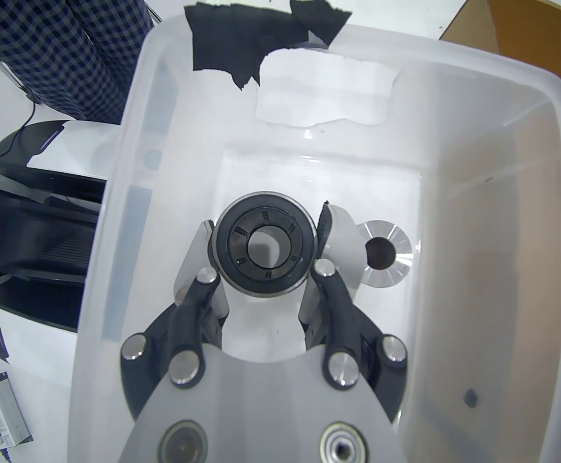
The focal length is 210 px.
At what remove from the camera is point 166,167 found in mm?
110

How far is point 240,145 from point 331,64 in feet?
0.322

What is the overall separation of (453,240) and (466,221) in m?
0.015

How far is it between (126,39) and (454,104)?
2.050 ft

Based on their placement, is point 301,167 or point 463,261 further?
point 301,167

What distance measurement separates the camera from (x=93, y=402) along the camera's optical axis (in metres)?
0.068

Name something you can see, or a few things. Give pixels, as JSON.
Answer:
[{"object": "black bearing", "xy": [266, 214]}]

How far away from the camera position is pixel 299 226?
4.25 inches

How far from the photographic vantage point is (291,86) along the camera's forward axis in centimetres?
10.8

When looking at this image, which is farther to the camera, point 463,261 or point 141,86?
point 463,261

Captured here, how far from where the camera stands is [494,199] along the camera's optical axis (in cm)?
10.7

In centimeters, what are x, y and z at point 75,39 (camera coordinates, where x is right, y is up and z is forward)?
(-38.5, 36.9, 36.7)

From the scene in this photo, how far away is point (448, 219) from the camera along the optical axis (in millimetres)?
139

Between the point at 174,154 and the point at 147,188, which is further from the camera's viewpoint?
the point at 174,154

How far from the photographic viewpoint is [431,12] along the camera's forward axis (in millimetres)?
188

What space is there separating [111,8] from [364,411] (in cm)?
64.6

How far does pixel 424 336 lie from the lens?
0.145 meters

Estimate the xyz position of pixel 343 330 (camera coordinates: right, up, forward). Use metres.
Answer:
(0.024, -0.034, 0.066)
